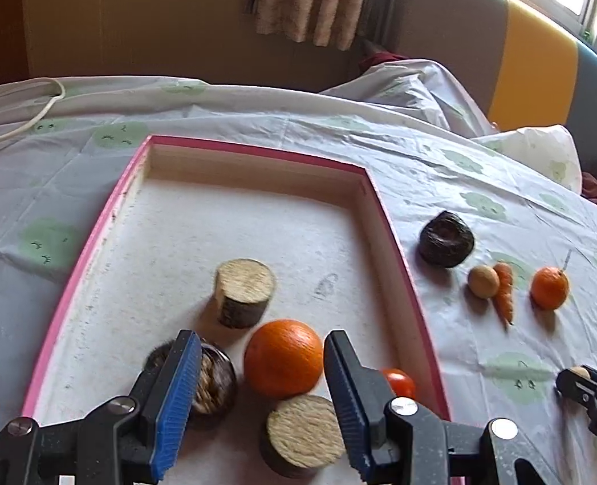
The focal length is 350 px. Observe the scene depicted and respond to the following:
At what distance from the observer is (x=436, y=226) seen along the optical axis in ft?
0.902

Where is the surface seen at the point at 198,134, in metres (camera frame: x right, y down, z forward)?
(-0.098, -0.108, 0.328)

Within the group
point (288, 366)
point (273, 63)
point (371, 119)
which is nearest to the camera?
point (288, 366)

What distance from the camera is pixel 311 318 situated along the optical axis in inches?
8.11

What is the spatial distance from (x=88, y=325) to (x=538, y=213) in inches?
19.88

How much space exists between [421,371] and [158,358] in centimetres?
13.5

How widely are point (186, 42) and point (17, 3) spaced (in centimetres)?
85.2

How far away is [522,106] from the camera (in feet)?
3.208

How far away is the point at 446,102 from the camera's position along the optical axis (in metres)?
0.751

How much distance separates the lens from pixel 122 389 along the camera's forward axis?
0.144 meters

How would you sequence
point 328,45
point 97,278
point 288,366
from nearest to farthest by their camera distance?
point 288,366 → point 97,278 → point 328,45

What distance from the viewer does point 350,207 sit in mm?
294

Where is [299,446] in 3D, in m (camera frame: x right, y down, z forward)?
(0.002, 0.082, 0.124)

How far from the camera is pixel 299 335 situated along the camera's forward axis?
0.492 feet

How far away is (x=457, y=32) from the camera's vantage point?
86.1 cm

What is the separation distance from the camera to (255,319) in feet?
0.602

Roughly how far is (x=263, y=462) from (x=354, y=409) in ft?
0.286

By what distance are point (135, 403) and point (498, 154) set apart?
60.6 centimetres

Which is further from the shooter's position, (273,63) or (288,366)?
(273,63)

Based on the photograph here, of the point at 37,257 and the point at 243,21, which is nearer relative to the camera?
the point at 37,257

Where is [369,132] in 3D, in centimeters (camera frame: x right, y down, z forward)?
(8.8, -13.4, 41.0)

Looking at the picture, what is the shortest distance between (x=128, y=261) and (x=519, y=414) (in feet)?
0.918

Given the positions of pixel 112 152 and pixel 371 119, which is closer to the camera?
pixel 112 152
